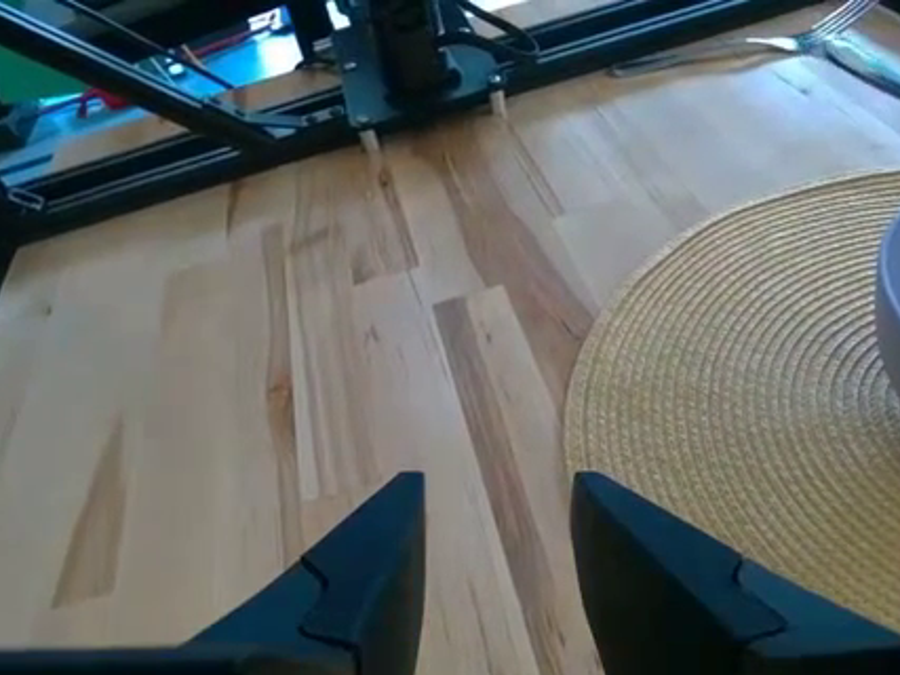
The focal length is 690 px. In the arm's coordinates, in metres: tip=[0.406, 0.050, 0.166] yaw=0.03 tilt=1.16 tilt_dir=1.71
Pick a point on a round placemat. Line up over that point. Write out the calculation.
Round placemat: pixel (747, 422)
Going straight down, the gripper lands: below the image
Gap right in the image ≈ 0.085 m
Gap up in the image ≈ 0.136 m
Image right, in the arm's axes = (cos(yaw), sin(yaw)) = (cos(0.03), sin(0.03)) = (1.000, 0.030)
Image up, in the arm's axes = (-sin(yaw), cos(yaw)) = (-0.030, 1.000)
Move = gap right × image right + gap up × image up = 0.085 × (1.000, 0.030) + 0.136 × (-0.030, 1.000) = (0.081, 0.139) m
New position = tip + move = (0.406, 0.050) + (0.081, 0.139) = (0.487, 0.189) m
Length of the move = √(0.081² + 0.139²) = 0.161 m
Already lined up (within 0.02 m)? 0.161 ≥ 0.02, so no
